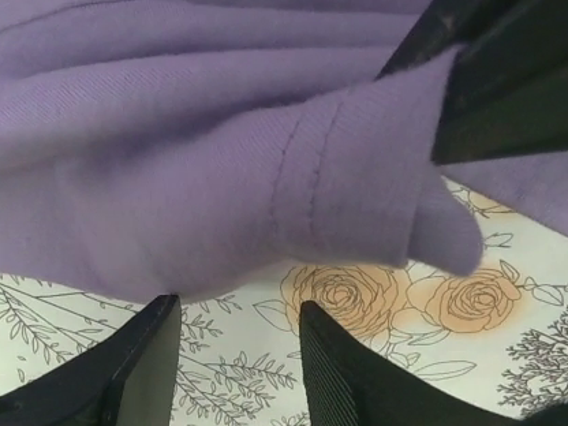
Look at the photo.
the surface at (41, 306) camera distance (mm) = 174
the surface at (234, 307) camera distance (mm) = 174
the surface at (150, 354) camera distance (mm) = 104
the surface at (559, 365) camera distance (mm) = 186
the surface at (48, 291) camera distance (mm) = 171
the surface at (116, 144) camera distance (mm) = 123
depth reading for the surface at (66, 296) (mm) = 172
